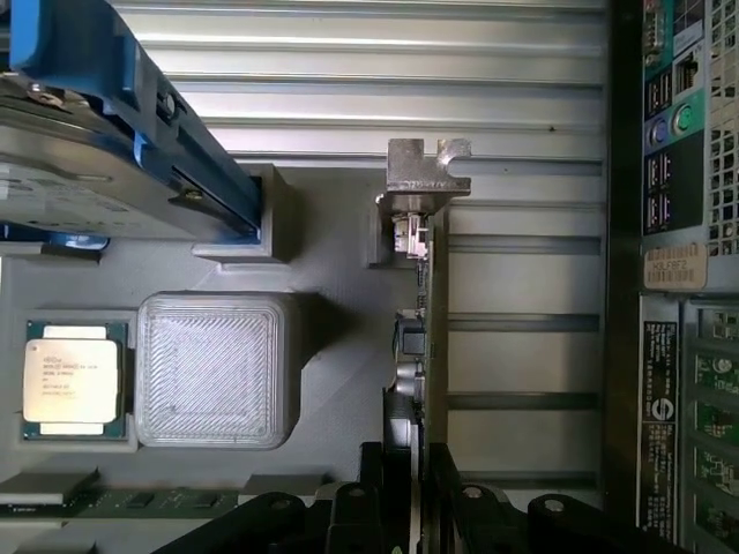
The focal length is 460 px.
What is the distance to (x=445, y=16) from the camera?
22.9 cm

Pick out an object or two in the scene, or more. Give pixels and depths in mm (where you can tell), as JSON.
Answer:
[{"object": "gpu", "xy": [433, 305]}, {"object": "grey tray", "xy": [336, 260], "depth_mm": 220}]

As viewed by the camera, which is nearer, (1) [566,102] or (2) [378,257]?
(2) [378,257]

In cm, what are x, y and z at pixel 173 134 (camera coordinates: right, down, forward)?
(-4.2, -3.2, 9.7)

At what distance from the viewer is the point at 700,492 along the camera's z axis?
191 mm

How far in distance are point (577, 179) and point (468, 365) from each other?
0.107m

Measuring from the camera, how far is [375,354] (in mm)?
218

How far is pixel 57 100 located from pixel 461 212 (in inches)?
7.11

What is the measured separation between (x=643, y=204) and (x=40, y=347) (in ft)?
0.914

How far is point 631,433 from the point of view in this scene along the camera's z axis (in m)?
0.208

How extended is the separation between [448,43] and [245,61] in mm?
103

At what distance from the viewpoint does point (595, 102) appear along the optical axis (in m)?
0.226

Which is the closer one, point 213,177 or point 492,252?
point 213,177

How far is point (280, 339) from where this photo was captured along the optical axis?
0.080m

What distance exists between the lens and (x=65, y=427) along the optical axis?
0.201m

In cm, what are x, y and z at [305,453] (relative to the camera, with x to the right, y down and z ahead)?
(-3.0, 8.1, 21.6)

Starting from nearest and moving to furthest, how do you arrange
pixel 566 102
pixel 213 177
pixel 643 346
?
pixel 213 177 → pixel 643 346 → pixel 566 102

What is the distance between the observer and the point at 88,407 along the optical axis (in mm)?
199
